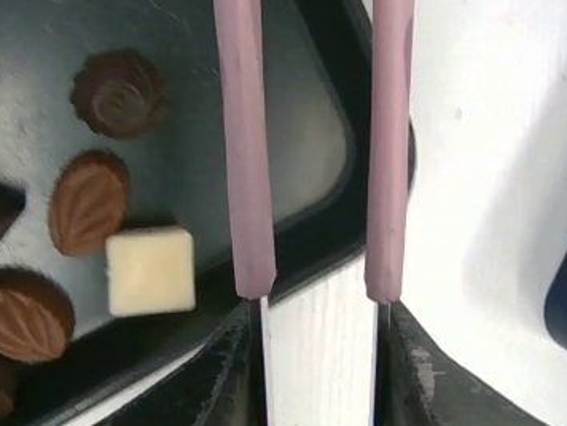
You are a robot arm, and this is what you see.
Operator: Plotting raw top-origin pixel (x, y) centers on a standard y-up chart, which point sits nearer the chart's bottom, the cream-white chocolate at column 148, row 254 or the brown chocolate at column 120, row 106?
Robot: the brown chocolate
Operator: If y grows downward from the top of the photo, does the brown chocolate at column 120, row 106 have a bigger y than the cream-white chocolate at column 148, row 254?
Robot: no
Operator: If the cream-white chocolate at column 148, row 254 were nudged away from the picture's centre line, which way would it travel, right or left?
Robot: left
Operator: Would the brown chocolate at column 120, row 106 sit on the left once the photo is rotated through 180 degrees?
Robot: no
